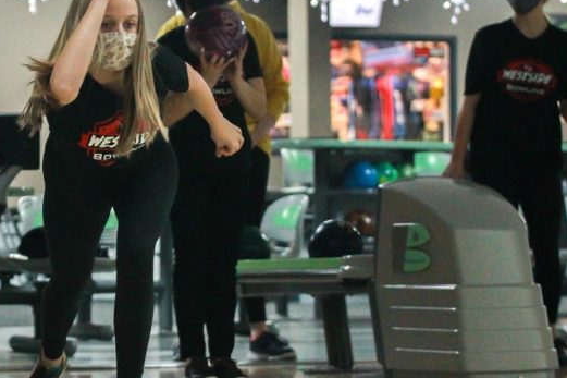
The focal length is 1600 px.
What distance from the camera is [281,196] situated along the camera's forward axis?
9.13m

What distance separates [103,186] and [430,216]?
5.21 feet

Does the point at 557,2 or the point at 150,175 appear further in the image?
the point at 557,2

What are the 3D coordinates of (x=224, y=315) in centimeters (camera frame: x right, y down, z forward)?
(-18, 39, 490)

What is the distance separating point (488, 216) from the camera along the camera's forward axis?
506 centimetres

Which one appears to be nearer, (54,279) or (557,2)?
(54,279)

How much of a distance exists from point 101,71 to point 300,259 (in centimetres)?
192

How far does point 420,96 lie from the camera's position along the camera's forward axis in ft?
49.8

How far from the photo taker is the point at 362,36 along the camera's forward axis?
14.7 metres

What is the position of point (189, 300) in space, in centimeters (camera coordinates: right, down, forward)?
(-29, 34, 494)

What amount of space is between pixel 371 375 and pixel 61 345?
177cm

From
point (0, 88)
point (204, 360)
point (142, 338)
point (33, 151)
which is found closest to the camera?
point (142, 338)

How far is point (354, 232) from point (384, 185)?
0.71 m

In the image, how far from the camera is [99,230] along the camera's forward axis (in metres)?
3.83

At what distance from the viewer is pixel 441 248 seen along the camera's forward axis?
5030 mm

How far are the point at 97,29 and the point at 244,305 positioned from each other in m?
4.16

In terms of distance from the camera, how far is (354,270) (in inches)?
208

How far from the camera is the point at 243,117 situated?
4931mm

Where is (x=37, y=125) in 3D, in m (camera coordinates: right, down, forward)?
(-0.61, -0.16, 3.92)

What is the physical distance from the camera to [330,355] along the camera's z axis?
18.9 feet

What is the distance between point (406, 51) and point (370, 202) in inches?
193

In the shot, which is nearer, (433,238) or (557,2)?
(433,238)

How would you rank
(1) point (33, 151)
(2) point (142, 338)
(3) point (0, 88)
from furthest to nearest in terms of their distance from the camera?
(3) point (0, 88) > (1) point (33, 151) > (2) point (142, 338)
